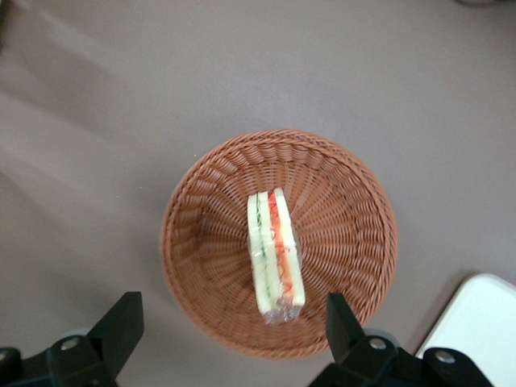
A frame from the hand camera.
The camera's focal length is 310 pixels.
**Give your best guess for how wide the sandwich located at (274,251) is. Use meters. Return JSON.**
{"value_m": 0.054}

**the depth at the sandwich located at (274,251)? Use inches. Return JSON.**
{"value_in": 13.8}

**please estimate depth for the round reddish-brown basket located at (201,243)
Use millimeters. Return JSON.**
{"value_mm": 436}

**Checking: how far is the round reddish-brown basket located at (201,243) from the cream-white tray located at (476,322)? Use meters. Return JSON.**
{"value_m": 0.411}

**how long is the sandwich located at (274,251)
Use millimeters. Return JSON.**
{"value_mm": 159}

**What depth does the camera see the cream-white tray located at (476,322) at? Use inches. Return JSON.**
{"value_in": 17.6}

